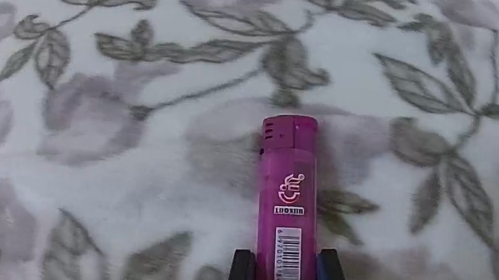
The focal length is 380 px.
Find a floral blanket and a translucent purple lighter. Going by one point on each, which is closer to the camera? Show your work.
Floral blanket: at (97, 111), depth ≈ 15.4 cm
Translucent purple lighter: at (288, 221), depth ≈ 12.2 cm
Depths: 12.2 < 15.4
Closer to the camera: translucent purple lighter
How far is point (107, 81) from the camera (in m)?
0.162
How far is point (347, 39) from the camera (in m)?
0.186
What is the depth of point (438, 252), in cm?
13.8
